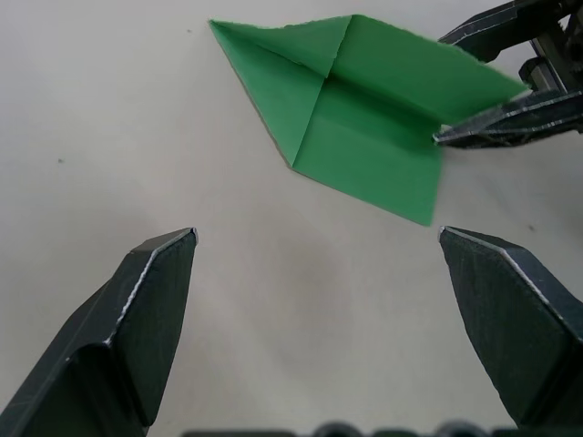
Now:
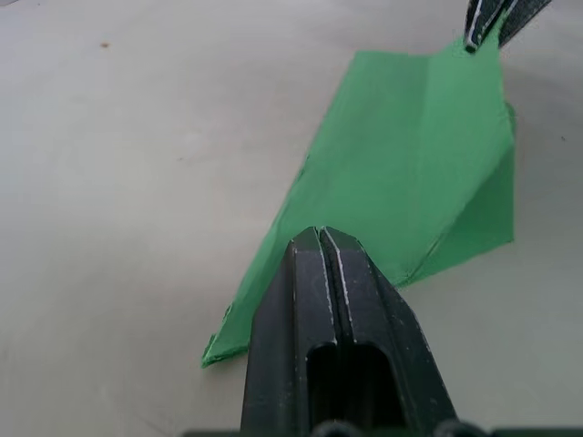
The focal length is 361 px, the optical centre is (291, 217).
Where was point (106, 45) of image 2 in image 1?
out of view
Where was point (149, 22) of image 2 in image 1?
out of view
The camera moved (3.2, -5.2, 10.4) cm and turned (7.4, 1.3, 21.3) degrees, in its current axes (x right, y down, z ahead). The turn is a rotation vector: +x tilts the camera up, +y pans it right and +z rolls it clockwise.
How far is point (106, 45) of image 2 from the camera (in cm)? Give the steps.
Same point in image 1: out of view, so can't triangulate
Depth ≈ 18.4 cm
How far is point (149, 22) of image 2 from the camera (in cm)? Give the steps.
Same point in image 1: out of view, so can't triangulate
Depth ≈ 20.0 cm
